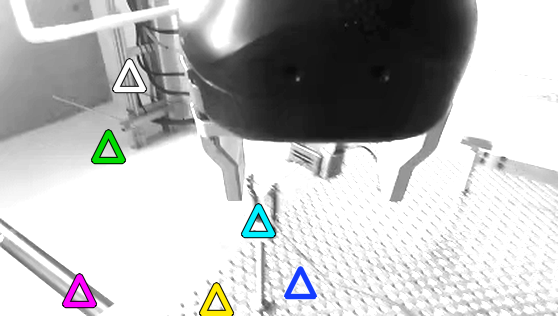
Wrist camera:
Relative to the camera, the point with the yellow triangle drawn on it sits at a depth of 450 mm.
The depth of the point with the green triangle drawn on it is 2265 mm.
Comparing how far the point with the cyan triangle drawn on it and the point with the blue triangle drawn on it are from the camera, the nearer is the point with the cyan triangle drawn on it.
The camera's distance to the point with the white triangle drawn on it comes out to 2069 mm.
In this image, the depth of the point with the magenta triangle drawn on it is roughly 491 mm.
